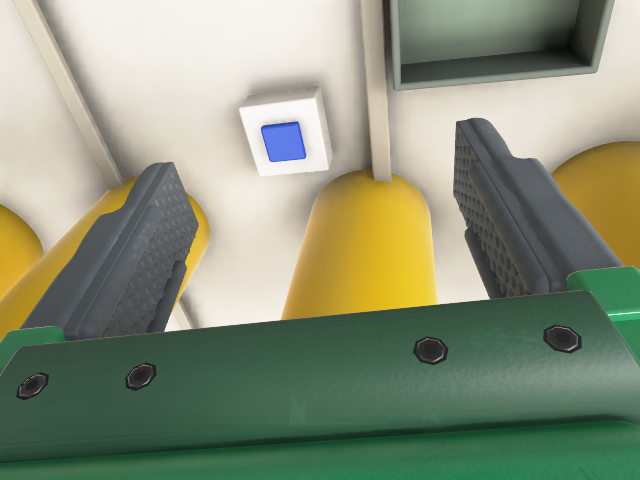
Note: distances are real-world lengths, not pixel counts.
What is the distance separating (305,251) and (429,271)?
3.55 inches

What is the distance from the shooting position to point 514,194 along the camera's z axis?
0.103 meters

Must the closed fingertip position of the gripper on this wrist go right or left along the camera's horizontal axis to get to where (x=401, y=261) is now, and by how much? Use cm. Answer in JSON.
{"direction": "right", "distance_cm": 5.5}

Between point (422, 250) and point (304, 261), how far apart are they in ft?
0.281

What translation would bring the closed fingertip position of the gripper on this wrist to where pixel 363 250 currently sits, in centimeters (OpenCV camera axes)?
(3.0, 2.9, 13.4)

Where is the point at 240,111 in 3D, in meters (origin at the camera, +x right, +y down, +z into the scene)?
(-0.060, -0.096, 0.324)

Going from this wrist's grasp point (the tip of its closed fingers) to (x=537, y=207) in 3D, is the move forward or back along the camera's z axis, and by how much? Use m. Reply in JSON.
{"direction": "back", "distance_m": 0.055}

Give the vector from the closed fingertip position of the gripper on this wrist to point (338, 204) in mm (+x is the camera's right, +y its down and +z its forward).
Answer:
(16, -6, 186)

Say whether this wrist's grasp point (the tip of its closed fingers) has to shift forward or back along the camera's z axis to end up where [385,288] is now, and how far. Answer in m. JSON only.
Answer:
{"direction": "forward", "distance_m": 0.109}

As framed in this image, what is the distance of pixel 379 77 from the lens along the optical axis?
0.993 ft

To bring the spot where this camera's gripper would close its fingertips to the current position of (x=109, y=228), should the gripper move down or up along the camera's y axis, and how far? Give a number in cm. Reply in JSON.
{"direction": "down", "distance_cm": 1.9}

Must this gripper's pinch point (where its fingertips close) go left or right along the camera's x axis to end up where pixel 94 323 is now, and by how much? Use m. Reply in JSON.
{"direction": "left", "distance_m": 0.047}

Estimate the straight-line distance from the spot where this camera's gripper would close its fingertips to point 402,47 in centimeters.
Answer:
19.5

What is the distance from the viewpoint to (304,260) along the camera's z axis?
1.014 feet

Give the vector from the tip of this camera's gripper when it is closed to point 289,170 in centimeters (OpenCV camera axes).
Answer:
(-2.3, -3.4, 19.8)

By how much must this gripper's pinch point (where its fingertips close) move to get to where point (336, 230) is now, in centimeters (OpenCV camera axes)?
(1.3, 1.5, 15.8)

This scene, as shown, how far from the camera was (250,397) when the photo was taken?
6.0 centimetres

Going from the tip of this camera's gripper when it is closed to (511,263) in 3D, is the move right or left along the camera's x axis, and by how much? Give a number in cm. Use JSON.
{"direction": "right", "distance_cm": 4.6}

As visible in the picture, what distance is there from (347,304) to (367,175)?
0.146 metres

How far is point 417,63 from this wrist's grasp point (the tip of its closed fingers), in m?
0.196
